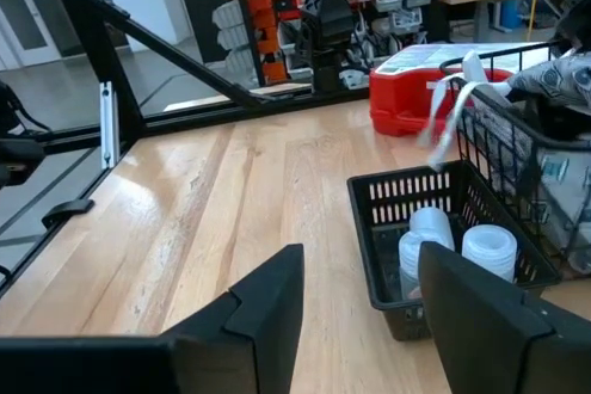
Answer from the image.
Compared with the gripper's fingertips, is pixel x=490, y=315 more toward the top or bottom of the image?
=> Pixel x=490, y=315 is closer to the bottom edge than the gripper's fingertips.
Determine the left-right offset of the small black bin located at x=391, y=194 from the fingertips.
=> Relative to the jaws, the side-to-side position of the small black bin is 53mm right.
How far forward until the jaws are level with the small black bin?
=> Depth-wise, along the approach, the small black bin lies in front of the fingers by 249mm.
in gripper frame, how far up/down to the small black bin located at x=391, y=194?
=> The gripper's vertical error to the small black bin located at x=391, y=194, expressed in its own frame, is 73mm down.
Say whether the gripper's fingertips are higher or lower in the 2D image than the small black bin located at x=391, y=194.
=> The gripper's fingertips are lower in the 2D image.
